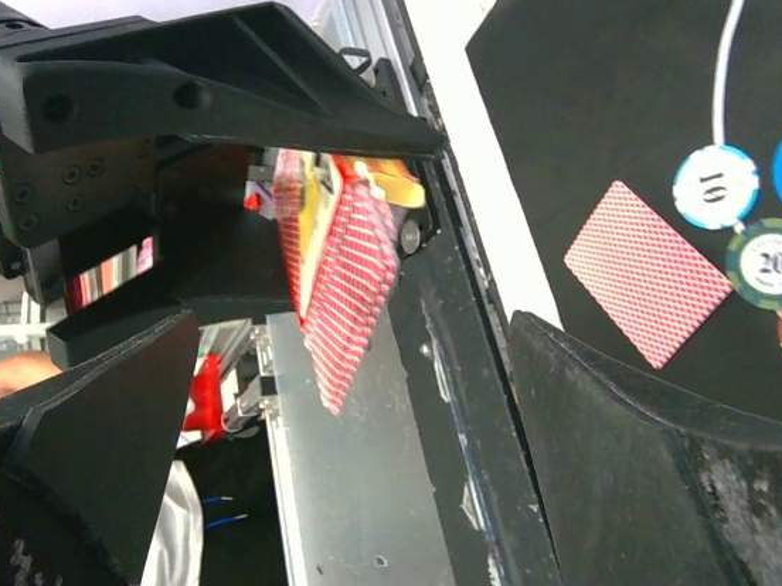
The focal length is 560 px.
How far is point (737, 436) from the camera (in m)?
0.063
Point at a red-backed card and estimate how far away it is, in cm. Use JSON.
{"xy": [643, 273], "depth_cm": 29.9}
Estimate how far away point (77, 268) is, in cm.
19.3
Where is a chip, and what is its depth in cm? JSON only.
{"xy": [775, 254], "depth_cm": 23.9}
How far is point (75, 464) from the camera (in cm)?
8.7
